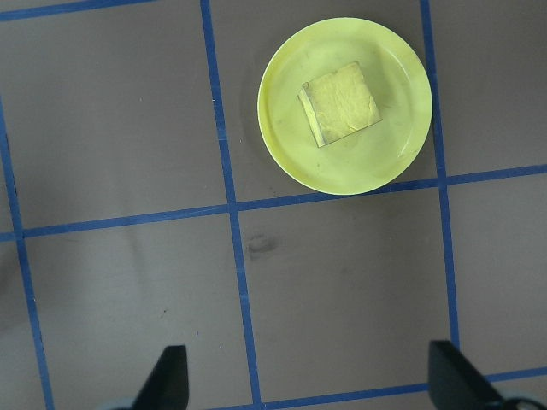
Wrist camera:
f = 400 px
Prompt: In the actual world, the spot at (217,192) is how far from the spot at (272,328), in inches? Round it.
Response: 7 inches

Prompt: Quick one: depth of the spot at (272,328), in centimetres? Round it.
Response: 46 centimetres

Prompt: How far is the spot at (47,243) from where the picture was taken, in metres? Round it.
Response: 0.45 metres

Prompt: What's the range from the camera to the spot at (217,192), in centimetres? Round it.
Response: 44 centimetres

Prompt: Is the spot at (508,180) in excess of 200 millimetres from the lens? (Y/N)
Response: Y

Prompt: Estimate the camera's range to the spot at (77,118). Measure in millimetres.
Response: 436 millimetres

